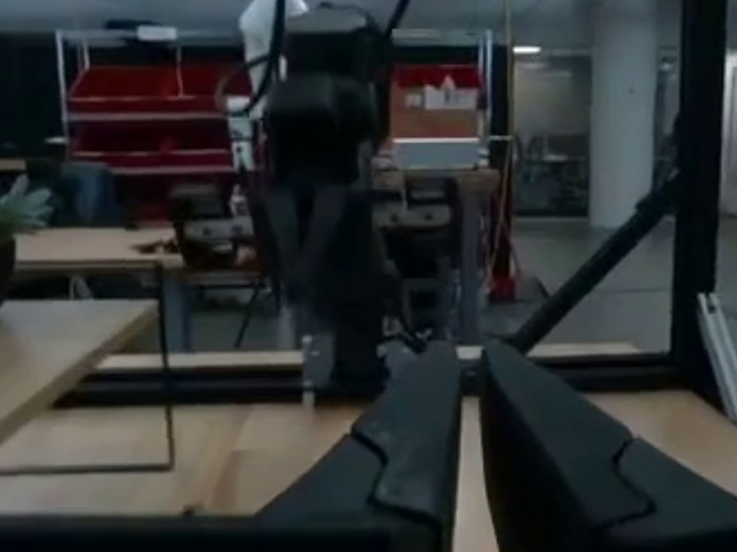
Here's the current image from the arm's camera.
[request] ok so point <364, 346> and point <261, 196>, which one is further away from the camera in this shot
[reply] point <364, 346>
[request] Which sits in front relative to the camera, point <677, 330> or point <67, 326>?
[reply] point <67, 326>
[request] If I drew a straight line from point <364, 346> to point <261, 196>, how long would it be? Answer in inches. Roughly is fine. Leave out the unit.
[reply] 14
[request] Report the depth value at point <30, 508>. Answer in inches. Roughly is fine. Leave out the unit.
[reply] 22
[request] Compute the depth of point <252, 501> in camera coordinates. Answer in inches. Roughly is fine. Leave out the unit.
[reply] 22
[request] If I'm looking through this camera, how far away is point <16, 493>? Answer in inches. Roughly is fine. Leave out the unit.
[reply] 23
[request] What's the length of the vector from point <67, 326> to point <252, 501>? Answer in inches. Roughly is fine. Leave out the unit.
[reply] 8
